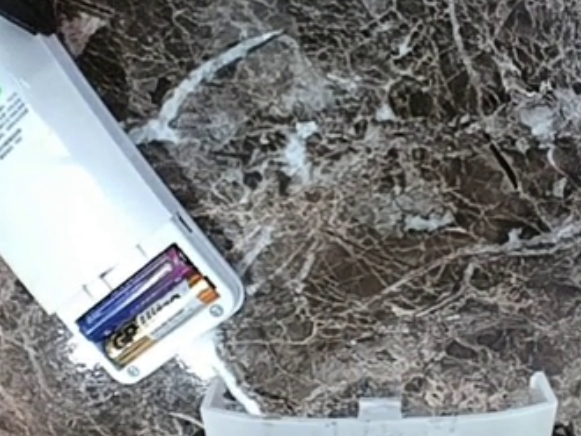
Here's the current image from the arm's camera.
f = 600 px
(1) Give the range difference of pixel (301,345) relative to pixel (32,97).
Solution: About 1.4 inches
(2) Give the depth of pixel (14,227) relative to the camera.
Solution: About 6.8 inches
(3) Let me know the depth of pixel (268,46).
Solution: About 7.0 inches
